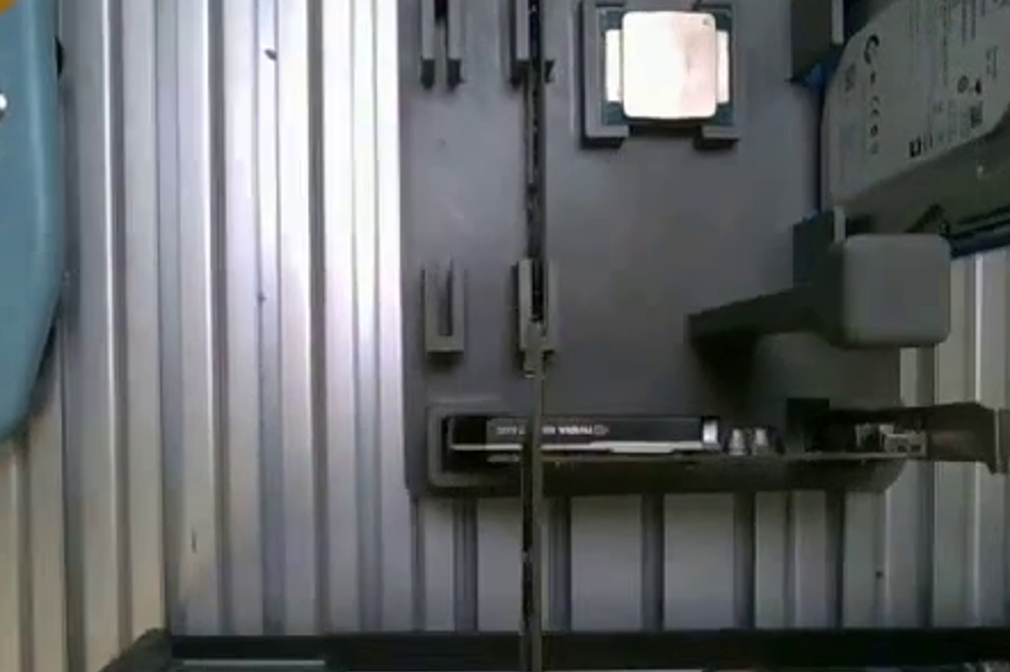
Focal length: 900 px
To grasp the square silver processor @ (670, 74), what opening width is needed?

My estimate is 4.9 centimeters.

